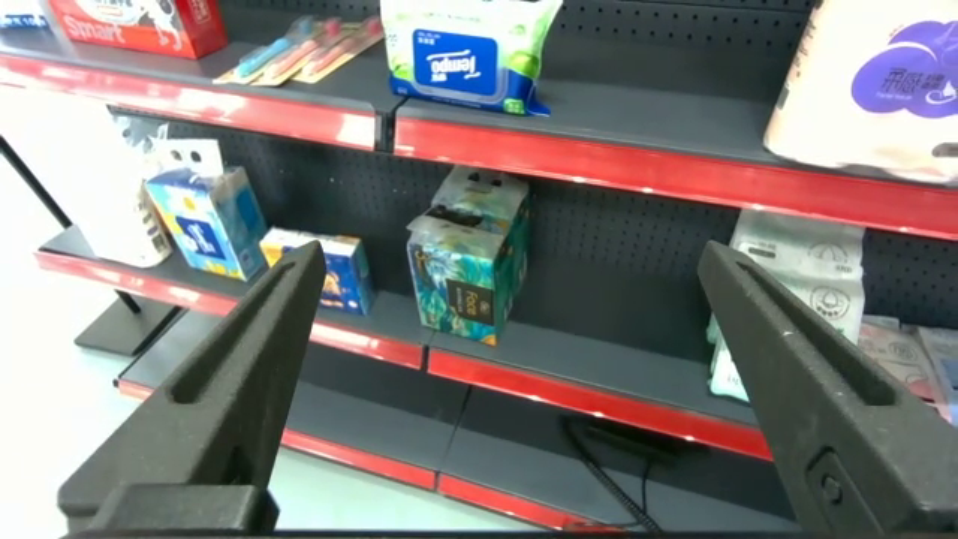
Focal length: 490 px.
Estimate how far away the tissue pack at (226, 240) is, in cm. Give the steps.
Physical span ≈ 18.8 cm
Edges: (191, 170), (245, 279)
Span in the image = √((245 − 191)² + (279 − 170)²) = 122 px
Depth = focal length × physical span / span in the image = 490 × 18.8 / 122 = 75.5 cm
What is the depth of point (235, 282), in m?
0.832
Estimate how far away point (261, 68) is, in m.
0.575
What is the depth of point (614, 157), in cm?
46.3
